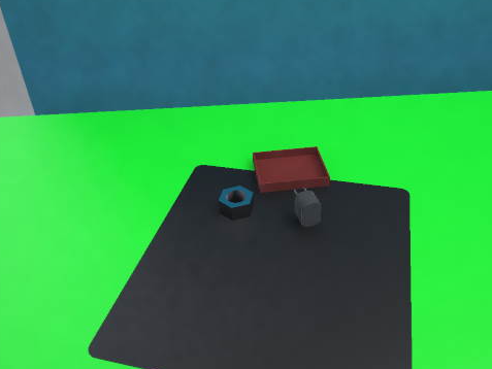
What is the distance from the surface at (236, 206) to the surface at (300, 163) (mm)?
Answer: 143
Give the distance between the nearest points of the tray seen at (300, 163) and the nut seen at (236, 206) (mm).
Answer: 24
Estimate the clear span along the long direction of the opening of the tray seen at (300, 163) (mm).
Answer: 88
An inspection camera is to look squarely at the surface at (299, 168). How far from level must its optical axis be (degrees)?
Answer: 90
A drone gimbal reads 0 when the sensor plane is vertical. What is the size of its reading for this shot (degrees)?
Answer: 37
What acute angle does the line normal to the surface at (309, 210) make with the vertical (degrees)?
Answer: 89
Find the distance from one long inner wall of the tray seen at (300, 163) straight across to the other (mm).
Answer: 71
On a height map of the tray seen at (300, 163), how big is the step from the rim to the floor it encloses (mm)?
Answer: 12
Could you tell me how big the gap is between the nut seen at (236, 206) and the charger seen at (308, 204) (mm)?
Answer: 49
